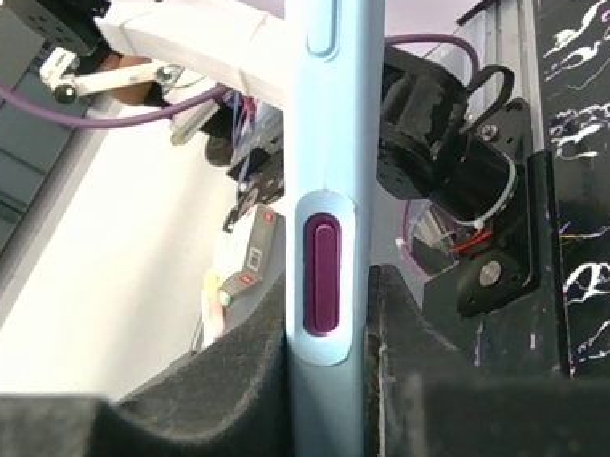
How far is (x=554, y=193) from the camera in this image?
1.581 ft

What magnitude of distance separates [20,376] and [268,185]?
1503mm

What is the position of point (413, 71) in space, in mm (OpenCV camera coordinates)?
(74, -106, 462)

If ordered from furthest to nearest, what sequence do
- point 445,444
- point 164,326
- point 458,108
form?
point 164,326
point 458,108
point 445,444

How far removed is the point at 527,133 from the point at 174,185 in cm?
211.6

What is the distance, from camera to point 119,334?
7.559ft

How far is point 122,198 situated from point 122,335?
1.569 ft

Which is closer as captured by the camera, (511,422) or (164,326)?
(511,422)

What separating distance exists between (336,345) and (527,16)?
62.9 cm

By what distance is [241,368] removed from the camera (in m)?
0.089

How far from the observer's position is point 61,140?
249.7 cm

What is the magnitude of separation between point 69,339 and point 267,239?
1528 mm

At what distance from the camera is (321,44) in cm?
8.8

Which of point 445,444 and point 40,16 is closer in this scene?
point 445,444

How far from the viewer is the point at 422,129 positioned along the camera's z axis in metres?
0.454

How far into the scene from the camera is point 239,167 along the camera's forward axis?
110.0 cm

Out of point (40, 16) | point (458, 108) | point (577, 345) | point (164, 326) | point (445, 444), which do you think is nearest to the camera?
point (445, 444)

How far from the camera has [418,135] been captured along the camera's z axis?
0.453m

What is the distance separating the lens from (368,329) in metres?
0.102

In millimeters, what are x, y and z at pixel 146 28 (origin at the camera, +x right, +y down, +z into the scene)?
(-108, -139, 489)

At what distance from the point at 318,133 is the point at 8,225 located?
7.967 feet

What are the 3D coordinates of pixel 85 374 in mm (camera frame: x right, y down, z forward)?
(-658, 441, 2217)

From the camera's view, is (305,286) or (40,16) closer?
(305,286)
